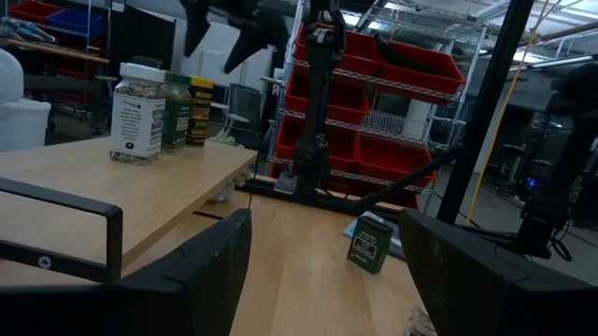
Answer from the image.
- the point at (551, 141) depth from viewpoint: 4679 millimetres.
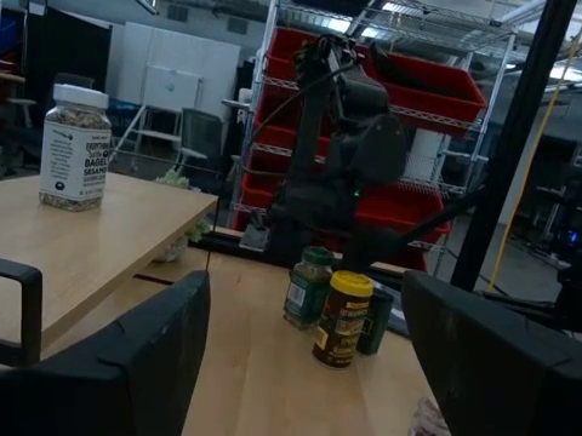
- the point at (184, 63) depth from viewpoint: 4401 millimetres.
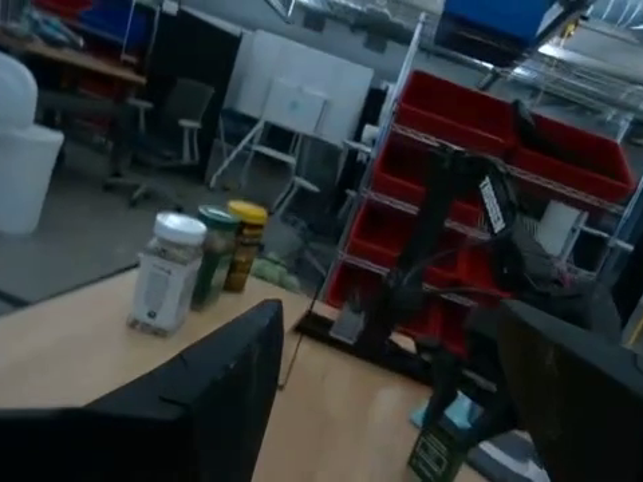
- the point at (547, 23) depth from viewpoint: 1892 millimetres.
